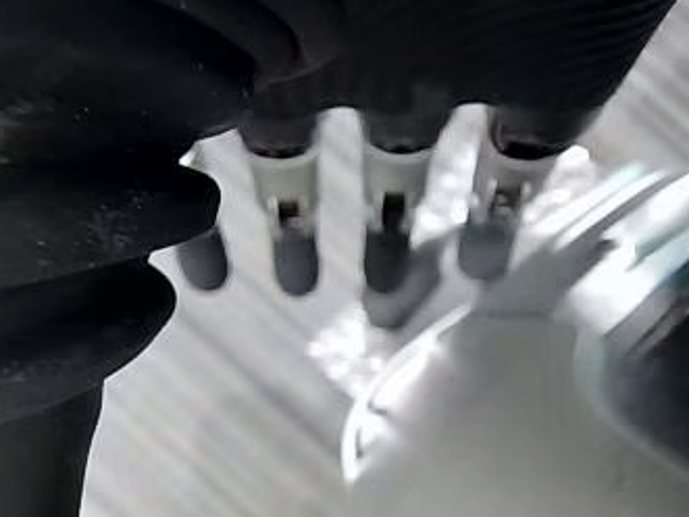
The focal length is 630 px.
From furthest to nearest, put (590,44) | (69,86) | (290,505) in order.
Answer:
(290,505) → (590,44) → (69,86)

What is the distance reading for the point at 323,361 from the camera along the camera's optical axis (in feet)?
1.956

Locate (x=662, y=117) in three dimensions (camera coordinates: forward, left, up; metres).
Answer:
(0.628, -0.293, 0.125)

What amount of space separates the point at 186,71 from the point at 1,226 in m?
0.019

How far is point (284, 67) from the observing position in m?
0.064

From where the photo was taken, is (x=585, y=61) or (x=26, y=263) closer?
(x=26, y=263)

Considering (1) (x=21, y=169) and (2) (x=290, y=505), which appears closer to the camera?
(1) (x=21, y=169)

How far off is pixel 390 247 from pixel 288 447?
459mm

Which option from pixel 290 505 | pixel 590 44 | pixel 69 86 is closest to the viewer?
pixel 69 86

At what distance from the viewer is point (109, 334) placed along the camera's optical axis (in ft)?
0.203

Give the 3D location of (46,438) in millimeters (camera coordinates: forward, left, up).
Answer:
(65, 32, -20)

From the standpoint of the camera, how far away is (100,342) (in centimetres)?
6.1

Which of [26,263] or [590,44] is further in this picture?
[590,44]

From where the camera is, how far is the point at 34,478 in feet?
0.217

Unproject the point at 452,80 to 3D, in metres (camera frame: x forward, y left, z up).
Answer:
(0.084, -0.013, 0.022)

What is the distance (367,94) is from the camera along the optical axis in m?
0.088

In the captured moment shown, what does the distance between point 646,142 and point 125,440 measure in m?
0.574

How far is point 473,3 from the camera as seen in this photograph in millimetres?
69

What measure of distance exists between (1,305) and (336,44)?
4.1 cm

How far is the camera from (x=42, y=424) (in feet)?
0.207

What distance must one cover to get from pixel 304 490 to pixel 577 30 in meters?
0.587

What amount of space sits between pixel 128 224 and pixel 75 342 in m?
0.013

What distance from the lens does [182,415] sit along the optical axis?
60.1 centimetres
